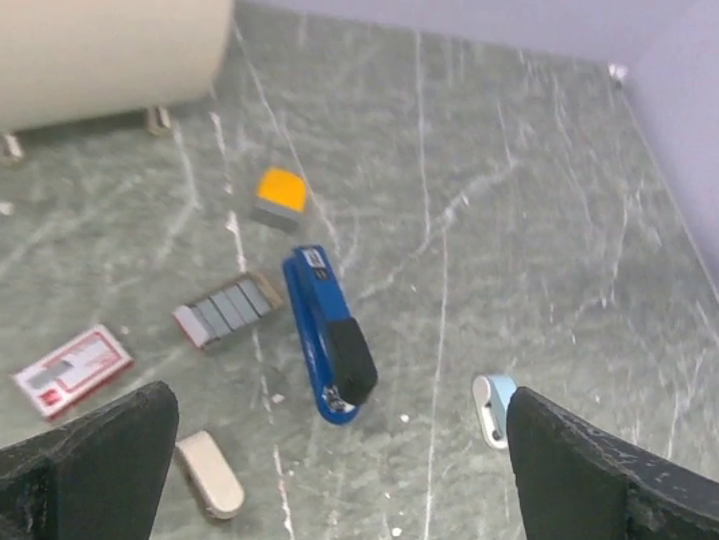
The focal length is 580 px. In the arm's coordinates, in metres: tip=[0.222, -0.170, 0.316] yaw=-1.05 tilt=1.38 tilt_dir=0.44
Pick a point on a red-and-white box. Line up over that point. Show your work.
Red-and-white box: pixel (89, 360)
Spot straight below the gripper: (186, 537)
Offset right in the image ≈ -0.085 m
Offset up in the image ≈ 0.112 m
Image right, in the arm's axes = (cos(yaw), sin(yaw)) = (cos(-1.05), sin(-1.05)) = (0.498, -0.867)
Image up, in the arm's axes = (-sin(yaw), cos(yaw)) = (0.867, 0.498)
Move = offset right × image right + offset up × image up = -0.085 × (0.498, -0.867) + 0.112 × (0.867, 0.498) = (0.055, 0.129) m
New position = tip + move = (0.222, -0.170) + (0.055, 0.129) = (0.277, -0.041) m
Distance to move = √(0.055² + 0.129²) = 0.140 m
Lined up to begin with (within 0.02 m)? 0.140 ≥ 0.02, so no
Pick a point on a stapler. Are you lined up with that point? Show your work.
Stapler: pixel (334, 349)
Spot straight below the gripper: (186, 537)
Offset right in the image ≈ 0.084 m
Offset up in the image ≈ 0.134 m
Image right, in the arm's axes = (cos(yaw), sin(yaw)) = (cos(-1.05), sin(-1.05)) = (0.498, -0.867)
Image up, in the arm's axes = (-sin(yaw), cos(yaw)) = (0.867, 0.498)
Move = offset right × image right + offset up × image up = 0.084 × (0.498, -0.867) + 0.134 × (0.867, 0.498) = (0.158, -0.006) m
New position = tip + move = (0.222, -0.170) + (0.158, -0.006) = (0.380, -0.176) m
Distance to move = √(0.158² + (-0.006)²) = 0.158 m
Lined up (within 0.02 m)? 0.158 ≥ 0.02, so no
